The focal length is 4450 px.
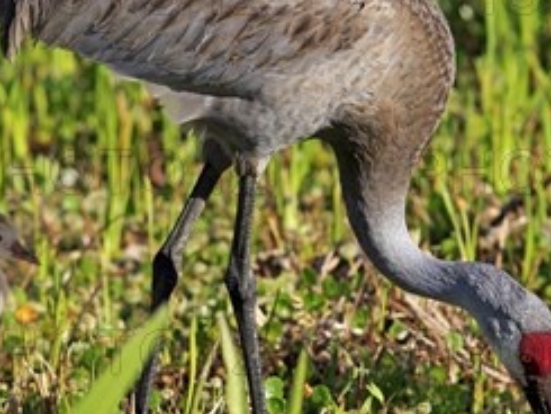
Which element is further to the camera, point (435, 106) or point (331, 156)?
point (331, 156)

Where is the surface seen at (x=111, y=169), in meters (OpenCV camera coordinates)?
(-0.47, -0.11, 12.74)

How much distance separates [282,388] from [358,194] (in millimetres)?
487

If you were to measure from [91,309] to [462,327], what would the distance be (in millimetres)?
991

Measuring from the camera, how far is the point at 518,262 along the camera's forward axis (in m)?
11.9

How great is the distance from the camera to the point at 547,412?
31.0ft

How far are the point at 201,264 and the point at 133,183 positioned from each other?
88 cm

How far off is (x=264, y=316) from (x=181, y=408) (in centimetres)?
99

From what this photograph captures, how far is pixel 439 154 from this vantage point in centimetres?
1287

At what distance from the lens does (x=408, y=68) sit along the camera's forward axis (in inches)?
396

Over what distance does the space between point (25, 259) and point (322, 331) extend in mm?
764

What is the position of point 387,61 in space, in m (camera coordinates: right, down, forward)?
(0.25, -0.33, 10.00)

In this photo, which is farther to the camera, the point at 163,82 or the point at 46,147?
the point at 46,147

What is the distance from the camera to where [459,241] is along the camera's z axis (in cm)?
1104

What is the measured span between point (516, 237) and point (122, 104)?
1.63m

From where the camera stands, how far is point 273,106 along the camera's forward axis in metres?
10.1

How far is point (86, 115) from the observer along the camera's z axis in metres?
13.6

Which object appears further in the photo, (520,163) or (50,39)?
(520,163)

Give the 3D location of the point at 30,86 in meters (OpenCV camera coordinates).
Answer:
(-0.76, -0.37, 13.71)

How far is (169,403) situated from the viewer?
1045cm

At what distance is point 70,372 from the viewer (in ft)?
34.1
